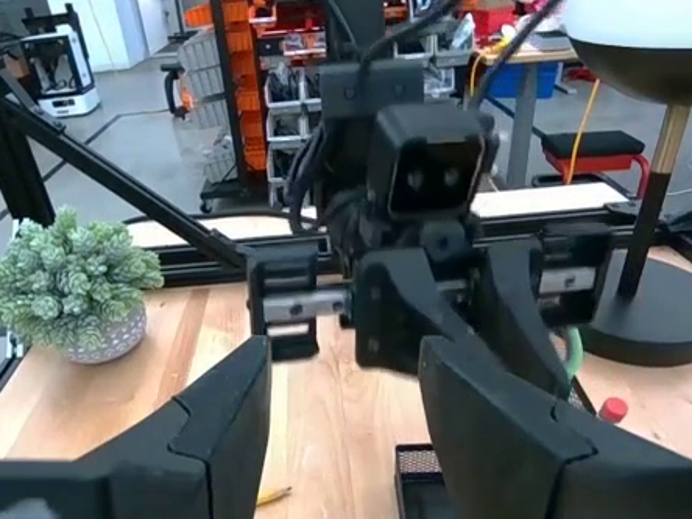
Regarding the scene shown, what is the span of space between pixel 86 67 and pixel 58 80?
0.29 meters

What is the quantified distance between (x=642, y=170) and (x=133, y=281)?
2311mm

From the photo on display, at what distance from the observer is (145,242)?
653mm

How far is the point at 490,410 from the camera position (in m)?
0.08

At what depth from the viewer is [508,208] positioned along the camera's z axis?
701mm

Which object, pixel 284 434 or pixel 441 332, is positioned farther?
pixel 284 434

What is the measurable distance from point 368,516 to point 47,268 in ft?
1.05

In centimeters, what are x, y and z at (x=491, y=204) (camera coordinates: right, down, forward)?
(19.5, -7.4, 70.9)

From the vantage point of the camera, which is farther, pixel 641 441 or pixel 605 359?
pixel 605 359

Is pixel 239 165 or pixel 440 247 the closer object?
pixel 440 247

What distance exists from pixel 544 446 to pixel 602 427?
0.034 ft

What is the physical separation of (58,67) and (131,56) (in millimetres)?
809

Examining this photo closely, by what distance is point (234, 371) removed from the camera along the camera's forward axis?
8.3 centimetres

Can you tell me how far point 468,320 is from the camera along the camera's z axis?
0.25 metres

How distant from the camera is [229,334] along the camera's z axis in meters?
0.51

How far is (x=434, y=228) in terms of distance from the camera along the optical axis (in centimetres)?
25.8

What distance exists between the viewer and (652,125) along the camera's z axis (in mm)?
3242

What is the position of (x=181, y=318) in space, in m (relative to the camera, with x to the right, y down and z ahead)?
(-0.180, 0.065, 0.537)

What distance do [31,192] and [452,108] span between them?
470 mm

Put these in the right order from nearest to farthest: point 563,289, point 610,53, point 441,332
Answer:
point 441,332, point 563,289, point 610,53

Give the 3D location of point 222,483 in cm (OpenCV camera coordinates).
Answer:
(-1.6, 2.9, 6.3)

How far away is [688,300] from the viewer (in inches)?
19.10

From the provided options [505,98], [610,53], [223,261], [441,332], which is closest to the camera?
[441,332]
